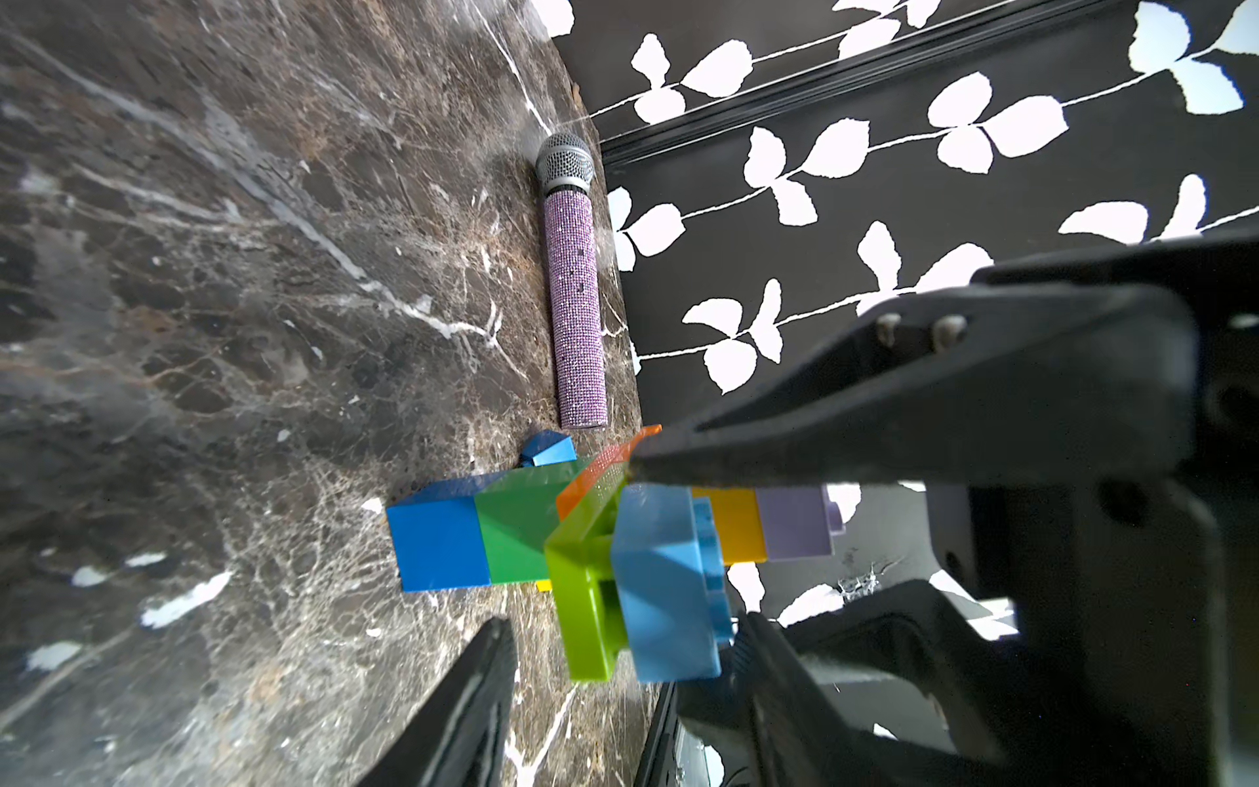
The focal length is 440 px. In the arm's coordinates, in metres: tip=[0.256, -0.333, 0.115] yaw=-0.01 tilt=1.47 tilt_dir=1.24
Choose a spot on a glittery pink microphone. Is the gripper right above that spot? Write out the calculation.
Glittery pink microphone: pixel (576, 307)
Spot straight below the gripper: (618, 631)
Offset right in the image ≈ 0.091 m, ignoring height (the point only appears left of the landing spot because of the viewpoint)
Offset up in the image ≈ 0.250 m
Image right, in the arm's axes = (cos(yaw), sin(yaw)) = (cos(-0.01), sin(-0.01)) = (1.000, -0.010)
Image up, in the arm's axes = (-sin(yaw), cos(yaw)) = (0.010, 1.000)
Move = offset right × image right + offset up × image up = 0.091 × (1.000, -0.010) + 0.250 × (0.010, 1.000) = (0.093, 0.249) m
Target = tip + move = (0.256, -0.333) + (0.093, 0.249) = (0.349, -0.084) m
Distance to move = √(0.093² + 0.249²) = 0.266 m
Lined up (within 0.02 m)? 0.266 ≥ 0.02, so no
